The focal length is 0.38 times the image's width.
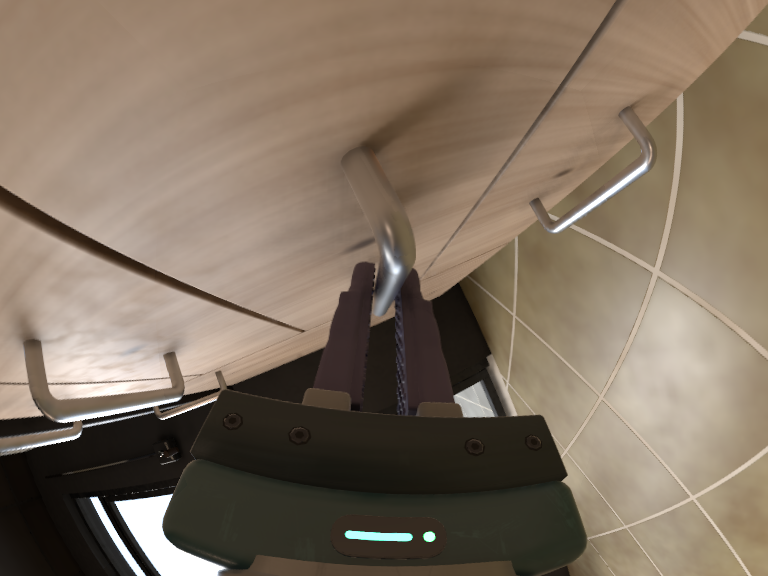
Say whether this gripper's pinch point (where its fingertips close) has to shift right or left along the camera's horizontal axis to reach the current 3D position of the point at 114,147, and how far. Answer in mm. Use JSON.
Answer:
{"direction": "left", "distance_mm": 61}

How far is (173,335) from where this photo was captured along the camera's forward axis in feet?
0.552

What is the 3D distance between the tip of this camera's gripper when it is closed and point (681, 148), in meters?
0.379

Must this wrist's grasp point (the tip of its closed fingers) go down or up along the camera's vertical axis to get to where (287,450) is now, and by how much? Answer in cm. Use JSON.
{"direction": "down", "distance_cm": 3.8}

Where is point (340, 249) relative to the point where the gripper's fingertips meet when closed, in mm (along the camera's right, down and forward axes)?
(-26, -17, 2)

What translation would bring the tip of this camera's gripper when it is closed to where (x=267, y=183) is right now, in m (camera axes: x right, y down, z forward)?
(-0.038, -0.027, -0.084)

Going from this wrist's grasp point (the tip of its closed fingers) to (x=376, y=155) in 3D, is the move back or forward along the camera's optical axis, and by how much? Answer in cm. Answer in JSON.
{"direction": "back", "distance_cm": 7.2}

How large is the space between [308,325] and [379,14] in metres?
0.365

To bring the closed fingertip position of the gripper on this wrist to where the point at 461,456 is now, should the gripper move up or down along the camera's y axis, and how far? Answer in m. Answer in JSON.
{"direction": "down", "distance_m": 0.041}

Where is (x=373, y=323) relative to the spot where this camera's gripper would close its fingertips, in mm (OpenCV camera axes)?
(-31, 108, 661)

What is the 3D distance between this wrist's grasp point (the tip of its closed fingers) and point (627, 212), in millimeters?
387

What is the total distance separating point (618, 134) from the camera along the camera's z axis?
0.521ft

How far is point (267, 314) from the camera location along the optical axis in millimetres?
233

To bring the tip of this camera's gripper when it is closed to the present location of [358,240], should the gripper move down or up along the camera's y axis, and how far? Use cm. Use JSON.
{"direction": "up", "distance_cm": 2.2}

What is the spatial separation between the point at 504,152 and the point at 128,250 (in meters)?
0.172

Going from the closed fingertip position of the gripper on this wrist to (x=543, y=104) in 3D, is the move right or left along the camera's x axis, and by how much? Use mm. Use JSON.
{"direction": "right", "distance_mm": 69}

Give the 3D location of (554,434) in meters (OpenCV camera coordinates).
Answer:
(0.522, 0.448, 0.708)

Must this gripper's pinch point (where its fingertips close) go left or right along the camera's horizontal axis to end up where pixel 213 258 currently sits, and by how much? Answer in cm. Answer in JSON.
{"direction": "left", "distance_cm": 7.3}

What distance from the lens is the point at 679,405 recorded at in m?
0.270
